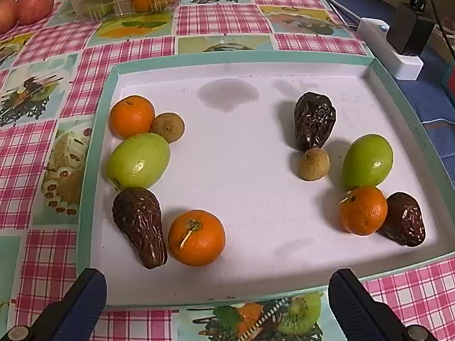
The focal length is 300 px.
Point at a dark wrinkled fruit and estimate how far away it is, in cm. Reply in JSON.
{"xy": [134, 208], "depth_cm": 18.1}
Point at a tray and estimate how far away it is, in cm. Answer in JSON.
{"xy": [234, 160], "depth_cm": 23.4}
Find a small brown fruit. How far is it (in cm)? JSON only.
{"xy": [169, 125], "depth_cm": 22.8}
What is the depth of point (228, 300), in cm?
15.4
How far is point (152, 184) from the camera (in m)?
0.210
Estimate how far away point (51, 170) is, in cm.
23.6
